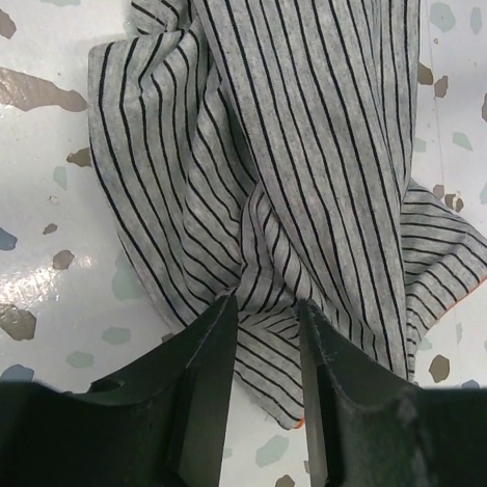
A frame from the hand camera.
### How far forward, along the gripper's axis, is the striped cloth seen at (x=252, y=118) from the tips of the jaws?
0.036 meters or so.

